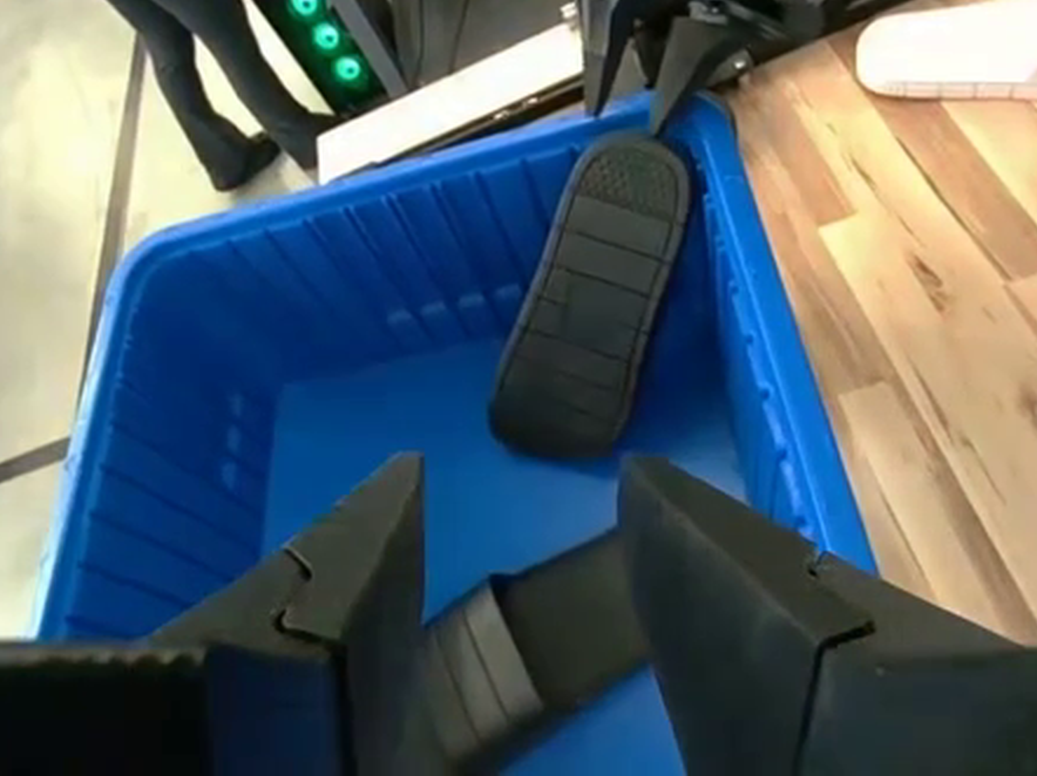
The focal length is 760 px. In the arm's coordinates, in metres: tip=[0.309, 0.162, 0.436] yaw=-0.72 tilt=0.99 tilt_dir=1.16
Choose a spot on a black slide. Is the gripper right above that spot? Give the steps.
Black slide: pixel (531, 634)
Going straight down, the gripper lands at: (796, 758)
Offset right in the picture ≈ -0.153 m
Offset up in the picture ≈ 0.080 m
Picture right, in the arm's axes = (cos(yaw), sin(yaw)) = (cos(-0.72), sin(-0.72)) = (0.752, -0.659)
Picture up, in the arm's axes = (-sin(yaw), cos(yaw)) = (0.659, 0.752)
Move = offset right · picture right + offset up · picture up = -0.153 · (0.752, -0.659) + 0.080 · (0.659, 0.752) = (-0.062, 0.161) m
Goal = tip + move = (0.309, 0.162) + (-0.062, 0.161) = (0.247, 0.323) m
Distance to move = √((-0.062)² + 0.161²) = 0.173 m
Lined up (within 0.02 m)? 0.173 ≥ 0.02, so no
